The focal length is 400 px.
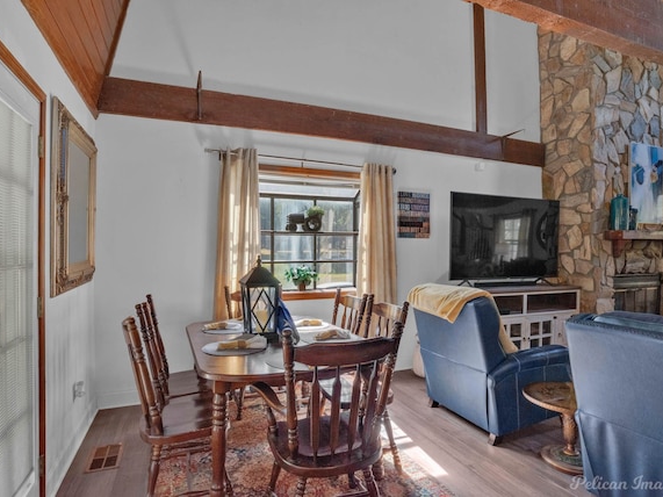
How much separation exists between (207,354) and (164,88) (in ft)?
8.06

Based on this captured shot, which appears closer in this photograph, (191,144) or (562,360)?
(562,360)

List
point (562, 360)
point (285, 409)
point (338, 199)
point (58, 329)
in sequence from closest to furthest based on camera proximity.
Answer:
point (285, 409), point (58, 329), point (562, 360), point (338, 199)

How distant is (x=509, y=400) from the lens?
2.60 meters

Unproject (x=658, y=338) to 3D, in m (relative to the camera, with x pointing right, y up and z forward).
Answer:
(1.33, -0.37, 1.63)

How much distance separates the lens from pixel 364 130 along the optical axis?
4.15 meters

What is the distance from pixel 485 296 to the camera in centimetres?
255

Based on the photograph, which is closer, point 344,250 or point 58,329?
point 58,329

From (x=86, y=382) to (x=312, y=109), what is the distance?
3062 millimetres

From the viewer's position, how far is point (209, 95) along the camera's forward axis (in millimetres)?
3534

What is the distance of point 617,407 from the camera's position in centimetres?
184

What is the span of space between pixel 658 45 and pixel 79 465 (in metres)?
4.73

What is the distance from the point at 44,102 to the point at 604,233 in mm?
5487

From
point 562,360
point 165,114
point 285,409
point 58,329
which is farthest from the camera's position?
point 165,114

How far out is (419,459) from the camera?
245cm

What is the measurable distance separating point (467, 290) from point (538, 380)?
2.56ft

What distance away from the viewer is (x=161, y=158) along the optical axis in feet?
11.2

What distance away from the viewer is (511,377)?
8.45 ft

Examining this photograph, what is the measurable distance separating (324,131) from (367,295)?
1920 millimetres

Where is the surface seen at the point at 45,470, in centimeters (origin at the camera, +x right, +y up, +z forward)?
(-142, -111, 196)

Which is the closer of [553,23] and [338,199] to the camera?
[553,23]

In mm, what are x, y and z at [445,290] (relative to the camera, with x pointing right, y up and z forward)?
(797, -297, 2786)

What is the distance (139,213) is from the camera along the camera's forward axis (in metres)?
3.33
